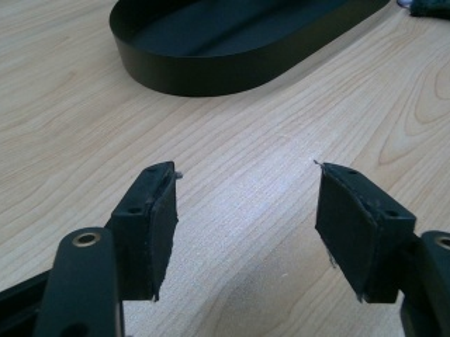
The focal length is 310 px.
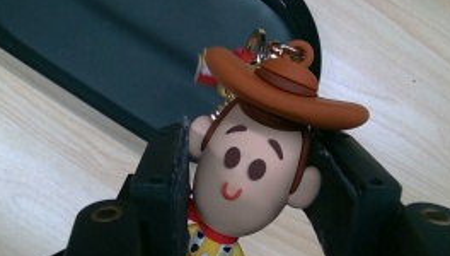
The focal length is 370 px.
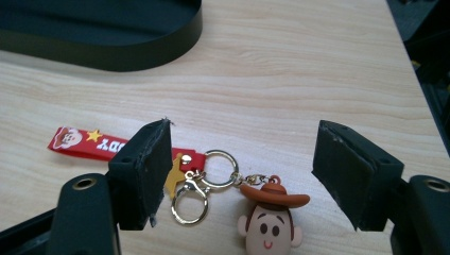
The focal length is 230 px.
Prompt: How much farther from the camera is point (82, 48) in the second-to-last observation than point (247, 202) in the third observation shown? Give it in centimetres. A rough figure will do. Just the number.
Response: 13

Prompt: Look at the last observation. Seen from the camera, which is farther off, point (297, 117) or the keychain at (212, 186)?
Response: point (297, 117)

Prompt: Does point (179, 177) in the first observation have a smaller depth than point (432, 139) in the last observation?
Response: Yes

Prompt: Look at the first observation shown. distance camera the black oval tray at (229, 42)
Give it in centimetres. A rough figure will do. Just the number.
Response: 25

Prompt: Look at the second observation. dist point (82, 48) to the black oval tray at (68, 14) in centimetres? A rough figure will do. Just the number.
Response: 3

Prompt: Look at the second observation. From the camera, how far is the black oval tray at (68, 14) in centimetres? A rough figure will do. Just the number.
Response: 28

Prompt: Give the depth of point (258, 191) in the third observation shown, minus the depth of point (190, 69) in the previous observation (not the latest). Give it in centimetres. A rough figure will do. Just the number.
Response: -17

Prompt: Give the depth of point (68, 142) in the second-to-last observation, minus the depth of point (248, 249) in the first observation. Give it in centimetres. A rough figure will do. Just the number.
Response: 14

